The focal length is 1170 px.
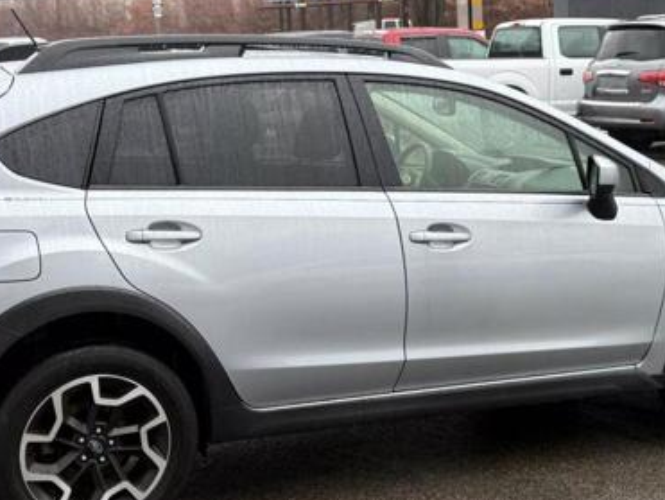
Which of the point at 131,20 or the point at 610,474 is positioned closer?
the point at 610,474

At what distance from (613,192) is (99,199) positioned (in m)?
2.00

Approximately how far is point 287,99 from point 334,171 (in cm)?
31

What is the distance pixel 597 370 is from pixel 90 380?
1.98 meters

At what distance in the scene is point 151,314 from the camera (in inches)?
150

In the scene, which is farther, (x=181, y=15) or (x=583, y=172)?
(x=181, y=15)

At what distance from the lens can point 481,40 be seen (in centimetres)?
1779

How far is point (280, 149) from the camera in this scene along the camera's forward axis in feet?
13.6

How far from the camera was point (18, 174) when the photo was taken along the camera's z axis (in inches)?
149

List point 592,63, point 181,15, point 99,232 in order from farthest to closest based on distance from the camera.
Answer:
point 181,15 → point 592,63 → point 99,232

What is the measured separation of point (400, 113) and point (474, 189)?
0.40m

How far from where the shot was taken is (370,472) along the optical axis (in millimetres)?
4636

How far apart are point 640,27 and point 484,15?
1573 inches

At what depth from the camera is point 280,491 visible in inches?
175

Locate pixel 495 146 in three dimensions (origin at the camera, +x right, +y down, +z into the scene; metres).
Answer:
(0.64, -0.41, 4.58)

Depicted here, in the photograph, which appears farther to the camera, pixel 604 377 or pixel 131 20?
pixel 131 20

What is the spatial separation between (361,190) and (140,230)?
32.3 inches

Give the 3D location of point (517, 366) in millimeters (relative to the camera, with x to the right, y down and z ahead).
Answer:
(697, 440, 4420)

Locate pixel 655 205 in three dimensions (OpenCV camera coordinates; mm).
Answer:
(1274, -177, 4633)

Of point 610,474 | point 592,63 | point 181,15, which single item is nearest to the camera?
point 610,474

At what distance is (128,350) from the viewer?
3846 mm

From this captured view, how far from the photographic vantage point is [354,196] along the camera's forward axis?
4.15 meters

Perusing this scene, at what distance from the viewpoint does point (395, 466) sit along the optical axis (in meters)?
4.69
